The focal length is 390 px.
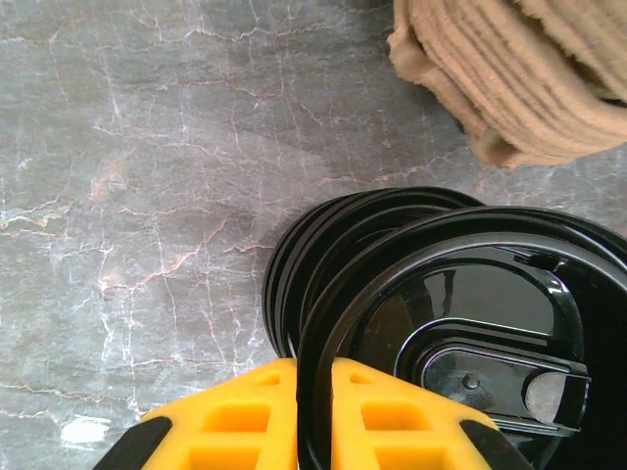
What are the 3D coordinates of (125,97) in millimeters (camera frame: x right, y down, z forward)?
(-79, -60, 165)

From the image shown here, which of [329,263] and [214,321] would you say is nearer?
[329,263]

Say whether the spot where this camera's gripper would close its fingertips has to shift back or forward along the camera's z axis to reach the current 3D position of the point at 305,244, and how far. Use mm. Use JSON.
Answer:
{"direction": "forward", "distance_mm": 30}

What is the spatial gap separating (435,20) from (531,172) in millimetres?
122

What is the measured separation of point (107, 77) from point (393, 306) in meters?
0.15

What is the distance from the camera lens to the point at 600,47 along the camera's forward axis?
0.09 meters

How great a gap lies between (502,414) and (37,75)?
20.6 cm

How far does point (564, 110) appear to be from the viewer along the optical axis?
11.5 centimetres

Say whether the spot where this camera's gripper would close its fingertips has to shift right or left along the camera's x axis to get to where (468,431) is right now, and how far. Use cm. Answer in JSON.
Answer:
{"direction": "right", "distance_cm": 2.4}

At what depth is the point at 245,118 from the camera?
0.18 meters

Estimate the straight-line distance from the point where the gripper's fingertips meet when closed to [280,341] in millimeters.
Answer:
34

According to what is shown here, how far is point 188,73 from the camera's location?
17.0cm

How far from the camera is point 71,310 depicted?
16.1cm

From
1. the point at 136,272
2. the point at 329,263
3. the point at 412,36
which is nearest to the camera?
the point at 329,263

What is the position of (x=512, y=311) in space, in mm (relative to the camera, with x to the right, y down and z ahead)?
(53, 20, 100)

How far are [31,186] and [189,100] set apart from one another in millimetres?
74

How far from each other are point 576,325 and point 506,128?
0.236 feet

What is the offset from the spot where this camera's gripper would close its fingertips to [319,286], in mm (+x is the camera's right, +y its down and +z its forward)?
(2, -20, 19)

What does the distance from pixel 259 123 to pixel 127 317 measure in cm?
10.4

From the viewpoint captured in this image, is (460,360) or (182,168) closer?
(460,360)

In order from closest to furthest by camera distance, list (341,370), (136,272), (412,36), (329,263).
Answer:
(341,370)
(329,263)
(412,36)
(136,272)

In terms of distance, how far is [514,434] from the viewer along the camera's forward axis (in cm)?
9.9

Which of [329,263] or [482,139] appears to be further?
[482,139]

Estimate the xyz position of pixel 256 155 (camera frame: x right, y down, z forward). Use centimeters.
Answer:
(-2.4, -3.7, 17.7)

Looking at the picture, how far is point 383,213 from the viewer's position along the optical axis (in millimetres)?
115

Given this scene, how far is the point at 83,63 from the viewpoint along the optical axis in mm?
161

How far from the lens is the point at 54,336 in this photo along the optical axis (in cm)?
16.0
